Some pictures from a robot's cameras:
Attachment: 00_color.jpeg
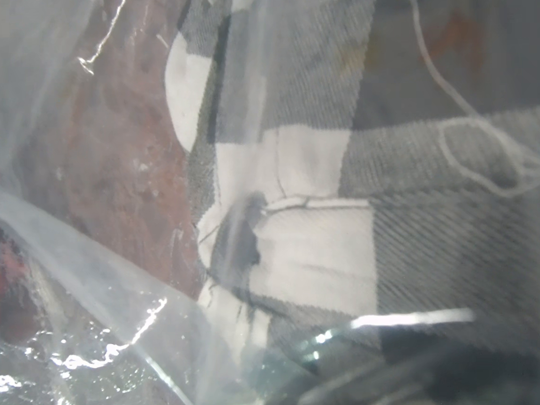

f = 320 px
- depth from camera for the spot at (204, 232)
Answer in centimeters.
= 14.7
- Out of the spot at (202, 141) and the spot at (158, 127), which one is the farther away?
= spot at (158, 127)
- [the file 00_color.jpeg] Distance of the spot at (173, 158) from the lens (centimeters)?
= 16.6
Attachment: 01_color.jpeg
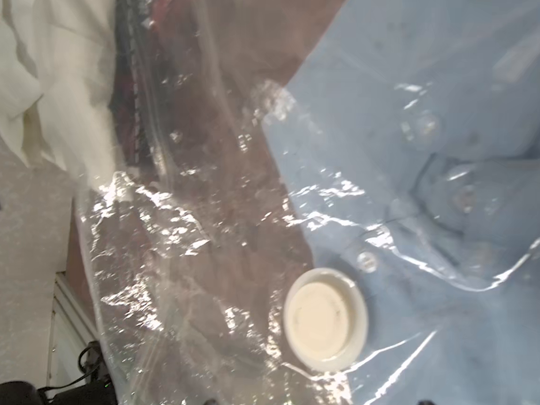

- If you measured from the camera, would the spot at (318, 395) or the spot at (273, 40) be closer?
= spot at (318, 395)
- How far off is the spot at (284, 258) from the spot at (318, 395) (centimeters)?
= 9.4
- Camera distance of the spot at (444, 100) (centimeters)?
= 15.3
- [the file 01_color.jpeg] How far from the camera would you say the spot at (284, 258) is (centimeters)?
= 23.2
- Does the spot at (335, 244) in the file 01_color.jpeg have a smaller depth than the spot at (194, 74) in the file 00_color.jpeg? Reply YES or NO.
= NO
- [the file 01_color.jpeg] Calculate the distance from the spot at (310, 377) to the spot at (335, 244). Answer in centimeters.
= 9.8
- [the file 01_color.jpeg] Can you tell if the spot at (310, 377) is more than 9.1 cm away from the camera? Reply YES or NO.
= YES
